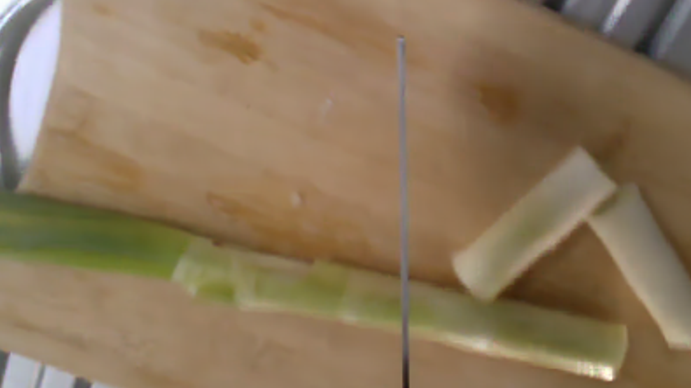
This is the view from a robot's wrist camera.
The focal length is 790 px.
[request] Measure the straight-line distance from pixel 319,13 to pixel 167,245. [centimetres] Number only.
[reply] 11.1
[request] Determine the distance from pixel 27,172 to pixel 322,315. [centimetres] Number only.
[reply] 12.8
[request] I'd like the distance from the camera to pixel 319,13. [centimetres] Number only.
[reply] 28.3
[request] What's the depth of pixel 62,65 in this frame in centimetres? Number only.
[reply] 30.1
